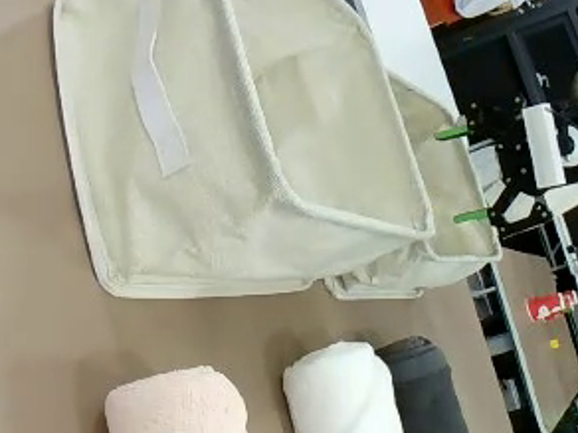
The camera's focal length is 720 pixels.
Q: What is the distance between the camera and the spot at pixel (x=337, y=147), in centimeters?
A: 66.4 centimeters.
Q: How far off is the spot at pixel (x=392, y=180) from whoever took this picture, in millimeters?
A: 636 millimeters.
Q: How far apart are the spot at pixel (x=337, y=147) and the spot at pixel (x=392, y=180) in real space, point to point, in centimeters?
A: 6.4 centimeters.
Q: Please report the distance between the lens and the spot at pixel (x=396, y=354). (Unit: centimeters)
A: 69.1 centimeters.
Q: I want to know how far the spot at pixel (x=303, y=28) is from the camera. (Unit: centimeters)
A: 62.7 centimeters.
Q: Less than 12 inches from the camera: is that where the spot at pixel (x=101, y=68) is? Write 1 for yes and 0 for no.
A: 0
